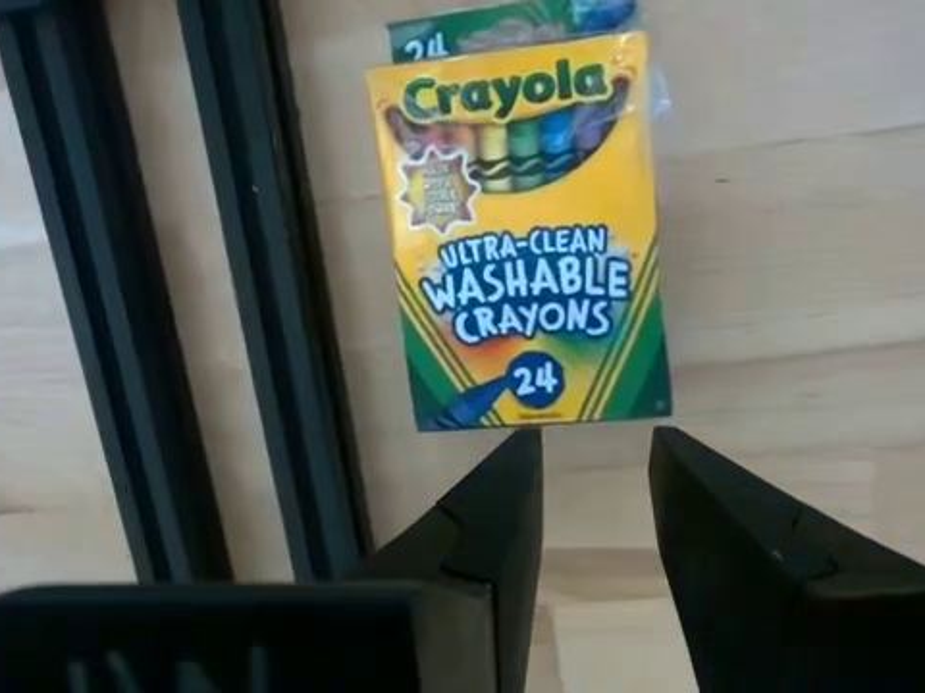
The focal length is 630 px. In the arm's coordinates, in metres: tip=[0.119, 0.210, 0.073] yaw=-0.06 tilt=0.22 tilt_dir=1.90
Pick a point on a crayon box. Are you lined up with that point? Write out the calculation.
Crayon box: pixel (523, 243)
Spot straight below the gripper: (592, 390)
Gap right in the image: about -0.018 m
Gap up in the image: about 0.039 m
Image right, in the arm's axes = (cos(yaw), sin(yaw)) = (cos(-0.06), sin(-0.06)) = (0.998, -0.060)
Image up, in the arm's axes = (-sin(yaw), cos(yaw)) = (0.060, 0.998)
Move = gap right * image right + gap up * image up = -0.018 * (0.998, -0.060) + 0.039 * (0.060, 0.998) = (-0.016, 0.040) m
Goal = tip + move = (0.119, 0.210) + (-0.016, 0.040) = (0.103, 0.250) m
Length of the move = sqrt((-0.016)^2 + 0.040^2) = 0.043 m
Lined up (within 0.02 m)? 0.043 >= 0.02, so no
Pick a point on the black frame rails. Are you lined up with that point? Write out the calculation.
Black frame rails: pixel (157, 291)
Spot straight below the gripper: (592, 390)
Gap right in the image: about -0.143 m
Gap up in the image: about 0.025 m
Image right, in the arm's axes = (cos(yaw), sin(yaw)) = (cos(-0.06), sin(-0.06)) = (0.998, -0.060)
Image up, in the arm's axes = (-sin(yaw), cos(yaw)) = (0.060, 0.998)
Move = gap right * image right + gap up * image up = -0.143 * (0.998, -0.060) + 0.025 * (0.060, 0.998) = (-0.141, 0.034) m
Goal = tip + move = (0.119, 0.210) + (-0.141, 0.034) = (-0.022, 0.244) m
Length of the move = sqrt((-0.141)^2 + 0.034^2) = 0.145 m
Lined up (within 0.02 m)? 0.145 >= 0.02, so no
